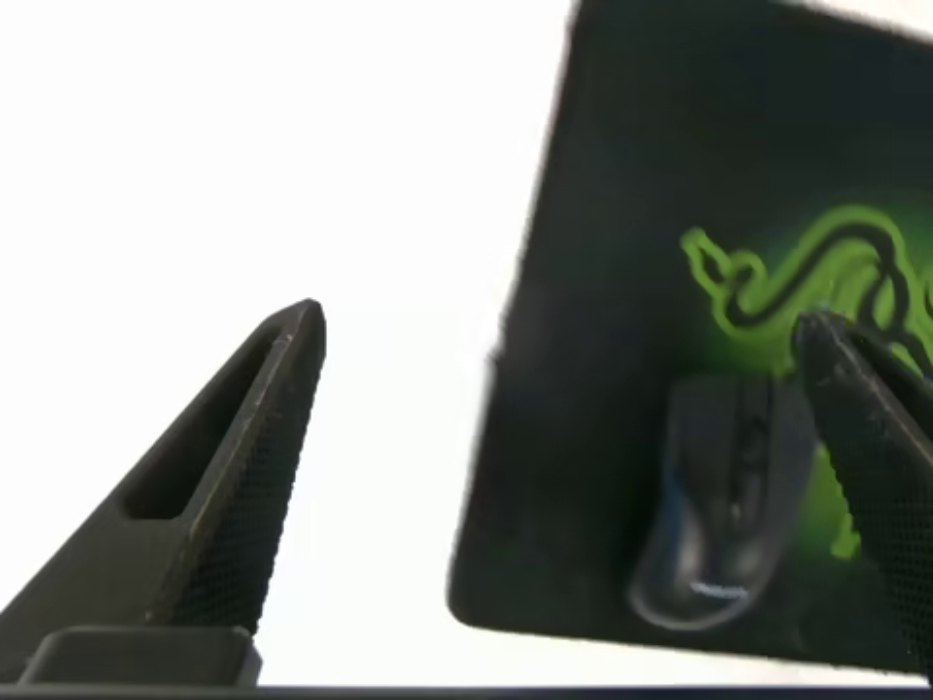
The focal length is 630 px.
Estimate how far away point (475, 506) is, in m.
0.240
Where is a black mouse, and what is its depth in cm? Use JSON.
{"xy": [741, 434], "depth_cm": 21.5}
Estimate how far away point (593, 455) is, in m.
0.240
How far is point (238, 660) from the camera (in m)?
0.060
